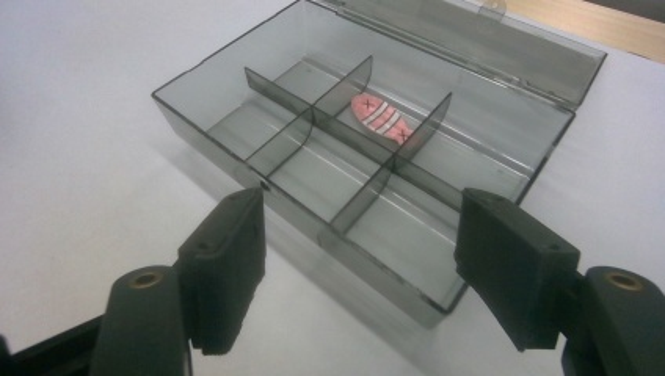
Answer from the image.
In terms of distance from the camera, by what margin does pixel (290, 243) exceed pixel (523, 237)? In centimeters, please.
11.2 cm
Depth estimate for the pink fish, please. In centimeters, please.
22.0 cm
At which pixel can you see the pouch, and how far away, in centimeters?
not visible
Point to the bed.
can't see any bed
